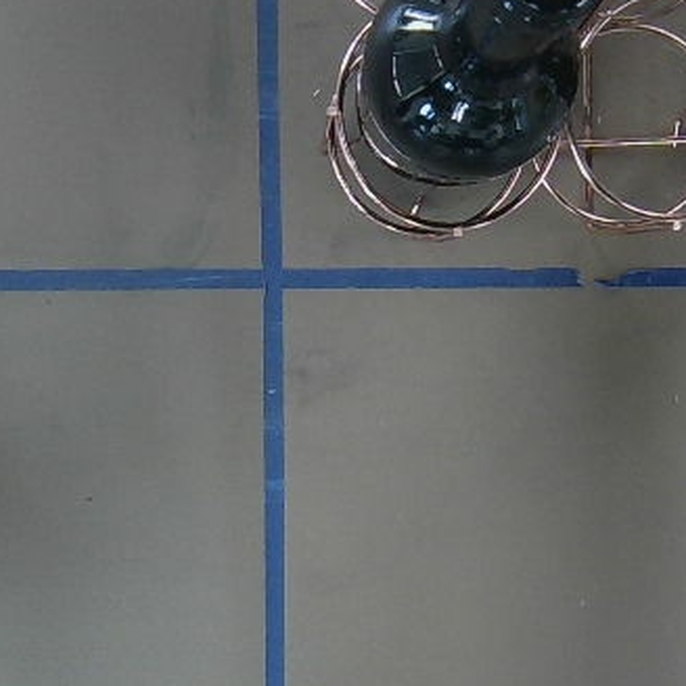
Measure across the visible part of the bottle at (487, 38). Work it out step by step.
True span ≈ 6.5 cm
Edge pixels: (380, 8), (575, 63)
Apparent span = √((575 - 380)² + (63 - 8)²) = 203 px
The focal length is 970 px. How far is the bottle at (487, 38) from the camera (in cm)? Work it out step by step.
Depth = focal length · true span / apparent span = 970 · 6.5 / 203 = 31.1 cm
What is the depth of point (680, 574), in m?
0.510
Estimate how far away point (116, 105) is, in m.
0.457
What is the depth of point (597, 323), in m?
0.487
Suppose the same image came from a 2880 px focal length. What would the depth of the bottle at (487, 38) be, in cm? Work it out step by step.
Depth = focal length · true span / apparent span = 2880 · 6.5 / 203 = 92.2 cm
